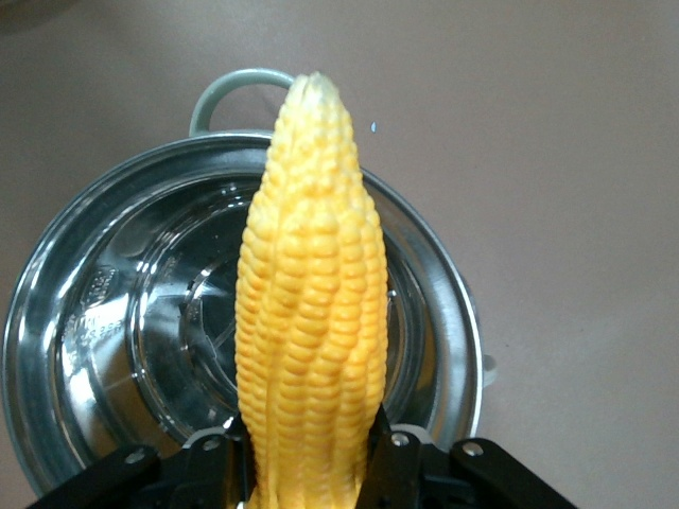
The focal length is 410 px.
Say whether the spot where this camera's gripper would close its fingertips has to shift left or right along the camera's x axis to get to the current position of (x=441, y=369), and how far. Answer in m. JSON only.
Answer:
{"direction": "right", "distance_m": 0.055}

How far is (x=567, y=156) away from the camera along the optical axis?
1.068 ft

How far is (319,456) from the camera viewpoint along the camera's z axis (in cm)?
11.8

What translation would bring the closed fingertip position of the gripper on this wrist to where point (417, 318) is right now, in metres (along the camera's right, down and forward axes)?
(0.046, -0.030, 0.029)

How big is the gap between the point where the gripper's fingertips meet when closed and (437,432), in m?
0.055

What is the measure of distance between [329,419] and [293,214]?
5.7 centimetres

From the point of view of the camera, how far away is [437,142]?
0.327 m

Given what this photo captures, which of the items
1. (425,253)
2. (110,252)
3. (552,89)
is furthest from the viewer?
(552,89)

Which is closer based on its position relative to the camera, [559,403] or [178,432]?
[178,432]

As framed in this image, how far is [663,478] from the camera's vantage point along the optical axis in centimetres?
33.6

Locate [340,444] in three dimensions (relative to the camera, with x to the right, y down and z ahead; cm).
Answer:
(-0.1, 5.4, 11.7)

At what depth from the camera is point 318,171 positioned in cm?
10.3

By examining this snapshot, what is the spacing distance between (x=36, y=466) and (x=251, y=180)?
0.161 m

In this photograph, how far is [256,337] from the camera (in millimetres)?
111

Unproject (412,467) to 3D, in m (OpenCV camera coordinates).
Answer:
(0.018, 0.053, 0.102)

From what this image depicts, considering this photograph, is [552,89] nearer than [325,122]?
No

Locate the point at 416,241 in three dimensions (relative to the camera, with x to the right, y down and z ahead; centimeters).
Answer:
(3.2, -0.7, 17.9)

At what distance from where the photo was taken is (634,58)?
0.321 metres

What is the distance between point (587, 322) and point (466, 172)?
157mm

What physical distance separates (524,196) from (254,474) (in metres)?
0.289

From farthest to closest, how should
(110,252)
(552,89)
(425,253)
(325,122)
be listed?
(552,89), (110,252), (425,253), (325,122)

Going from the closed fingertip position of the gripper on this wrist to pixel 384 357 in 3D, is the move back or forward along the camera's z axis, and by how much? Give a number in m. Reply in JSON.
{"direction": "back", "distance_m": 0.043}

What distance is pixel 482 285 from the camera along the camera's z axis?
0.331 m

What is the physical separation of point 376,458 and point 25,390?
167 millimetres

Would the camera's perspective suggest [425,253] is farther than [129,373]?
No

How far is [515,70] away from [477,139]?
6.2 cm

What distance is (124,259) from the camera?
0.214 meters
